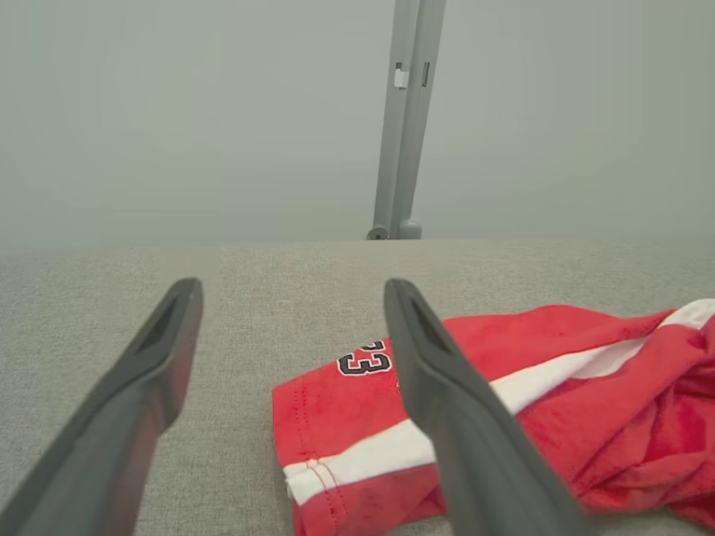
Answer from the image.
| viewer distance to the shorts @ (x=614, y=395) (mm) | 237 |
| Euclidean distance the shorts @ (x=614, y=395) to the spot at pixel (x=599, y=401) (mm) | 8 |
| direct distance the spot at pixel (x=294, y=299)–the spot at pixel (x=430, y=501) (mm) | 190 |
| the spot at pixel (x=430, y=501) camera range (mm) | 222 |
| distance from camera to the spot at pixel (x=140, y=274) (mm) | 390 |
